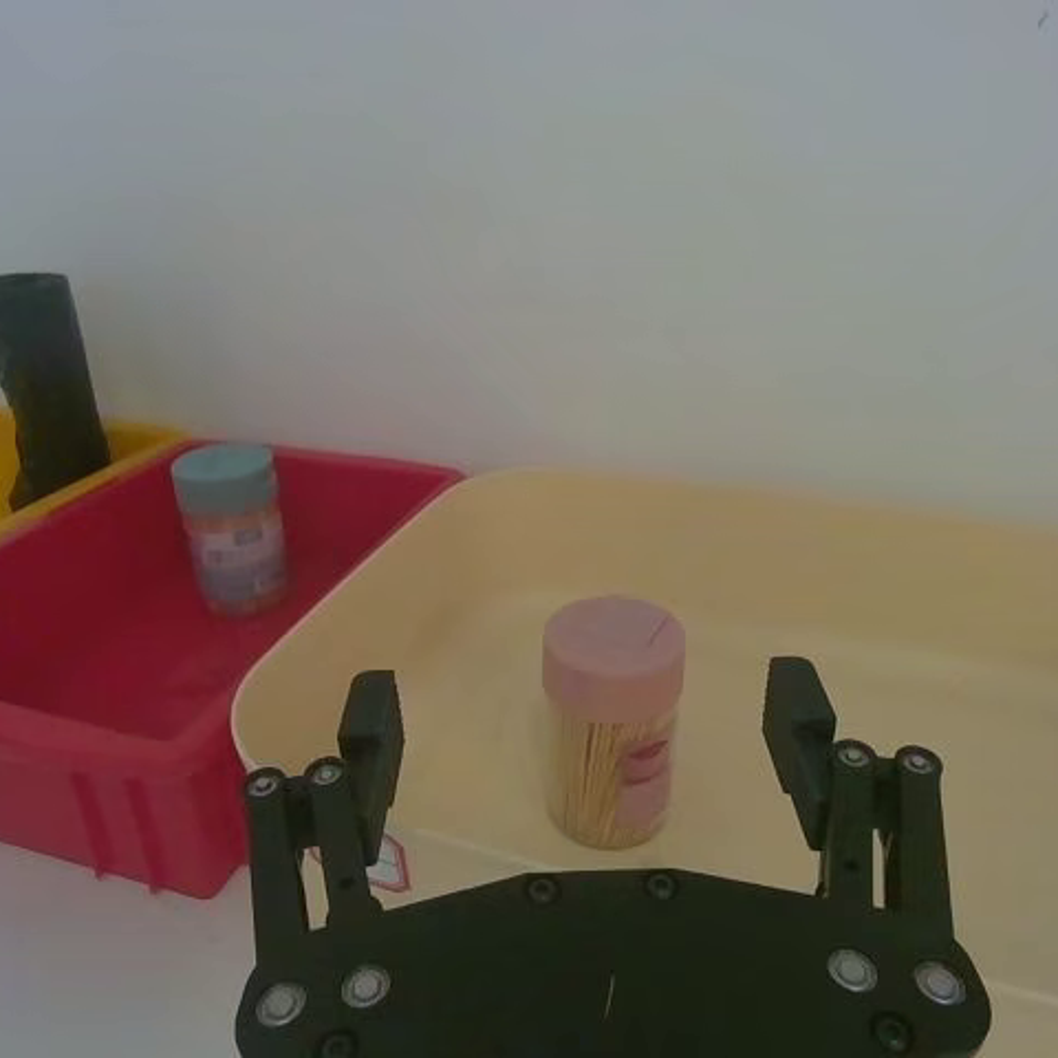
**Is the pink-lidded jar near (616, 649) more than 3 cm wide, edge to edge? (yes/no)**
Yes

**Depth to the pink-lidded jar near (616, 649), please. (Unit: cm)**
29.6 cm

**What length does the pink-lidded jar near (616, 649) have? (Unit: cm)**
9.2 cm

